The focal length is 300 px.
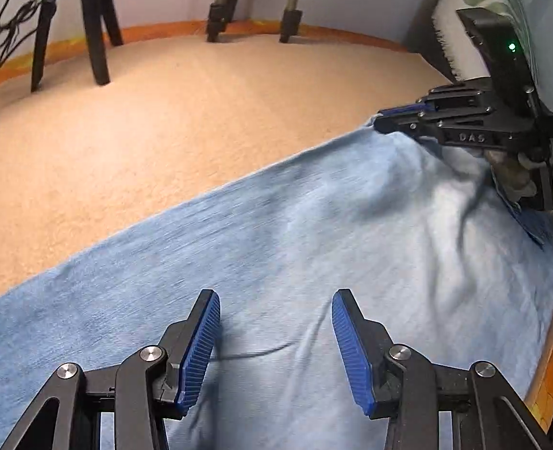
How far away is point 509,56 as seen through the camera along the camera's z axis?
0.131m

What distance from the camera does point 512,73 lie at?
13.7 centimetres

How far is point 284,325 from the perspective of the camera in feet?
0.442

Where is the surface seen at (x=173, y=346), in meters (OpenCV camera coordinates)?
(-0.031, 0.037, 0.081)

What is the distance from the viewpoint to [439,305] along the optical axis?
6.28 inches

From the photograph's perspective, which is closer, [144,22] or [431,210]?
[431,210]

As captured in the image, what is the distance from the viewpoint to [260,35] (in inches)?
15.11

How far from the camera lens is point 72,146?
0.175 m

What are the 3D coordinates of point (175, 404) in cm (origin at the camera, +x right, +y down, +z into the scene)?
(-2.6, 4.6, 6.3)

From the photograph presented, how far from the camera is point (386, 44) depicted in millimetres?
569

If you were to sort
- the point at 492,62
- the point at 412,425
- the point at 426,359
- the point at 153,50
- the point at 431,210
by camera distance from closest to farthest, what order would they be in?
the point at 412,425, the point at 426,359, the point at 492,62, the point at 431,210, the point at 153,50

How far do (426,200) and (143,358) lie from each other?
20.9 cm

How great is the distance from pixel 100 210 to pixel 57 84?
185 mm

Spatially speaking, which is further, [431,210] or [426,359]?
[431,210]

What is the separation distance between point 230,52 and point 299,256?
28.3 centimetres

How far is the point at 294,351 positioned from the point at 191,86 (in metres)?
0.239

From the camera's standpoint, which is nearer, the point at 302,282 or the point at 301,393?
the point at 301,393

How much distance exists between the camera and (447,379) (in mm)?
67

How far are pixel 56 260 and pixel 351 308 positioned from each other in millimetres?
147

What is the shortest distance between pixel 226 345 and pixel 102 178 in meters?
0.129

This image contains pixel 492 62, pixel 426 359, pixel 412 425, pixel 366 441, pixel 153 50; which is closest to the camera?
pixel 412 425

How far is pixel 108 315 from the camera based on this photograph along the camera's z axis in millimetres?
113

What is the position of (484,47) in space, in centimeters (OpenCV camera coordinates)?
(14.2, -12.1, 13.9)
